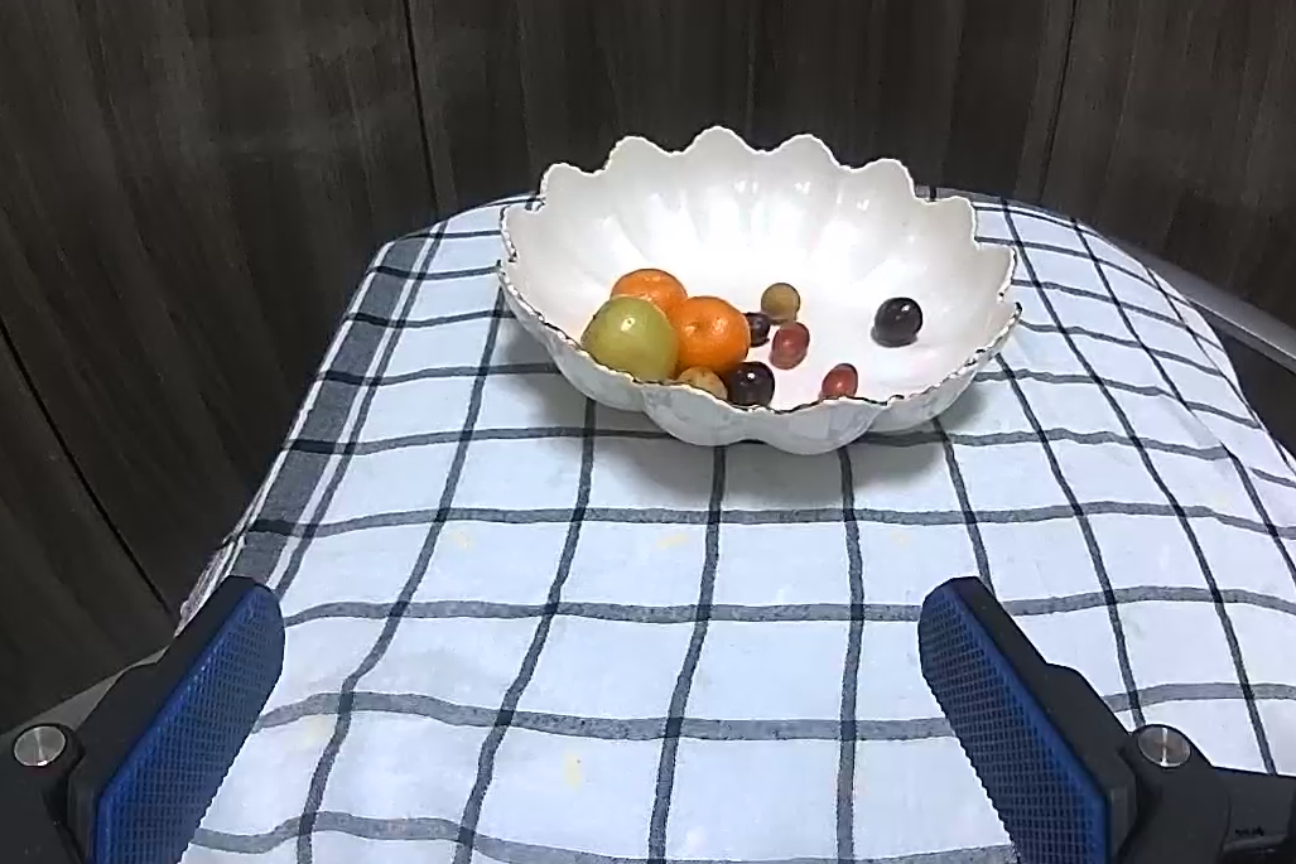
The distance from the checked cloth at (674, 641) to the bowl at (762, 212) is 314 millimeters.
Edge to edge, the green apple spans 45 millimeters.
